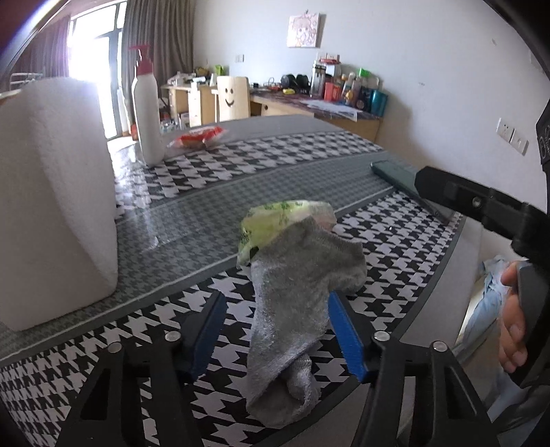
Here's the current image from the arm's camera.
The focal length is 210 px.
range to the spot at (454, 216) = 0.265 metres
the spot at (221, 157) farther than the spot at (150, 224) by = 0.112 metres
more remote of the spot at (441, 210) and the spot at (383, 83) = The spot at (383, 83)
